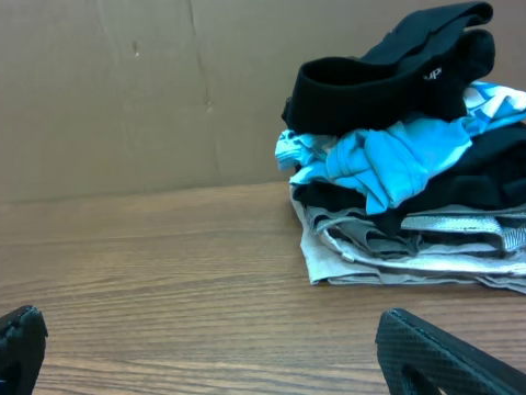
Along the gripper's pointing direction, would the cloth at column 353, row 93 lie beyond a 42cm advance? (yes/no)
No.
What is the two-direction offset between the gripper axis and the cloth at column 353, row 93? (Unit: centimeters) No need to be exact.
Right: 12cm / up: 3cm.
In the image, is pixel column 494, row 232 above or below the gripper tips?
Above.
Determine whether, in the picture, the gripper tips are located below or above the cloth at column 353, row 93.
Below.
